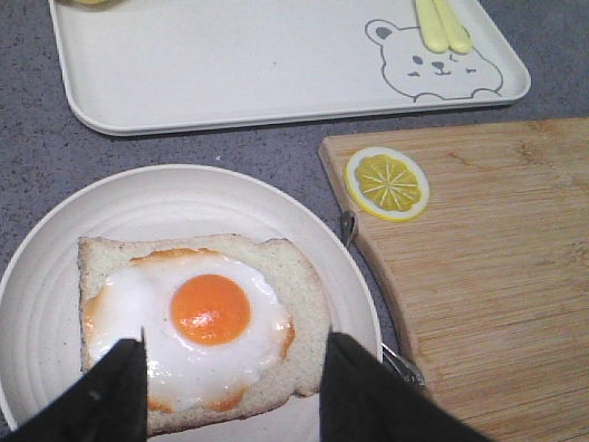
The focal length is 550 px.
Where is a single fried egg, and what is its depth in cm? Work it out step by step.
Pixel: (193, 323)
Endpoints: (127, 265), (248, 387)
Size in the image = sqrt((248 - 127)**2 + (387 - 265)**2) = 172 px
Real size ~ 8.8 cm
Distance from the camera = focal length * real size / size in the image = 550 * 8.8 / 172 = 28.1 cm
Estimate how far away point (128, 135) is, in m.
0.360
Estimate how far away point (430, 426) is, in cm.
8.1
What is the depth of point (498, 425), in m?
0.294
